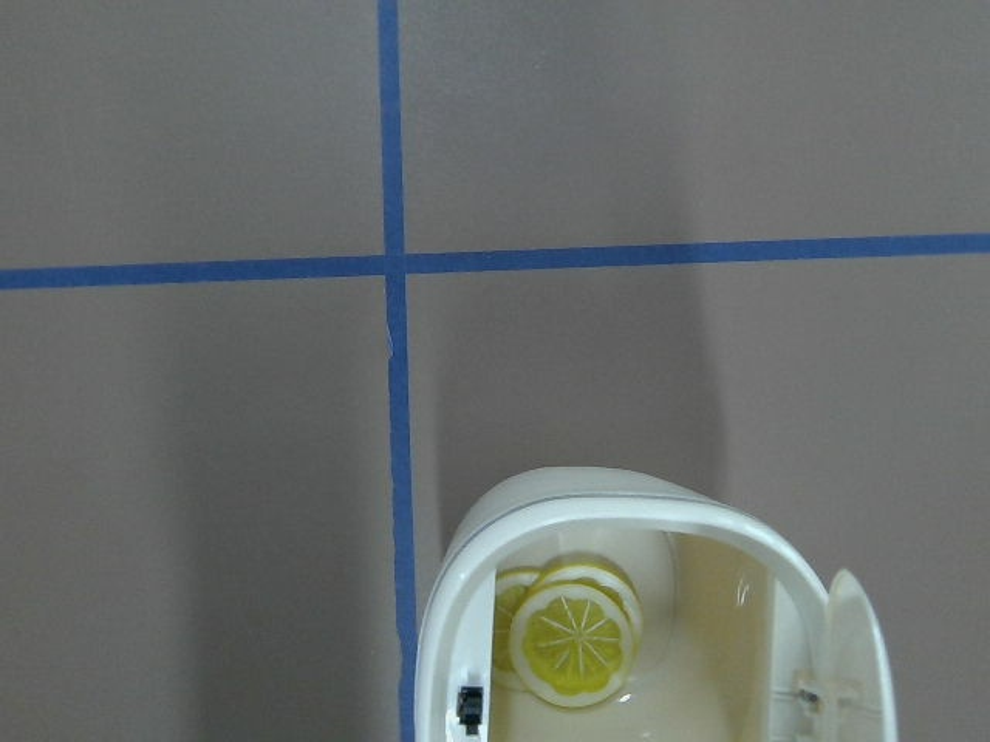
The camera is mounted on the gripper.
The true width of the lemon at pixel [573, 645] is 5.8 cm.
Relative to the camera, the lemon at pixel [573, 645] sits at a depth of 33.5 cm.
